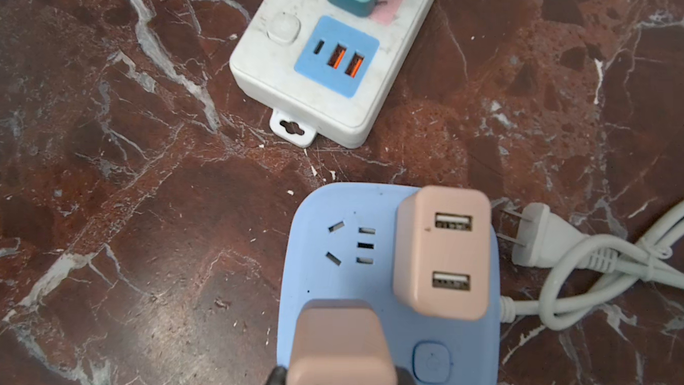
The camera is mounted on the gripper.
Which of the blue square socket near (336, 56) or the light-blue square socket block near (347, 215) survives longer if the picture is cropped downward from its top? the light-blue square socket block
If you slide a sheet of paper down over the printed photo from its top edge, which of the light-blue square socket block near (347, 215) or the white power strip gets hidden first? the white power strip
